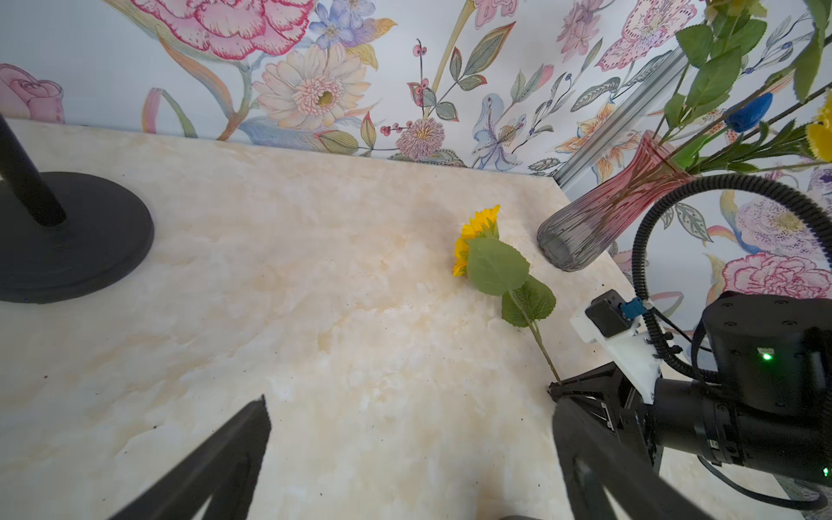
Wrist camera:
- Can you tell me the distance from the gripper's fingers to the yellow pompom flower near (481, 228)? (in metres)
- roughly 0.339 m
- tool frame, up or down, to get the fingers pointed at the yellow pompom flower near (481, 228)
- down
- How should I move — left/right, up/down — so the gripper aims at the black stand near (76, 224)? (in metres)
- left: 0.266 m, then up: 0.003 m
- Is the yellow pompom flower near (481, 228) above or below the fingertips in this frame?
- above
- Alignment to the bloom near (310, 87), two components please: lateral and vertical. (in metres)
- left: 0.129 m, then up: 0.097 m
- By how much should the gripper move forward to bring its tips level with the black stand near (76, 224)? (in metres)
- roughly 0.153 m
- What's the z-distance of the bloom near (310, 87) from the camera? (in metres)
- roughly 0.369 m
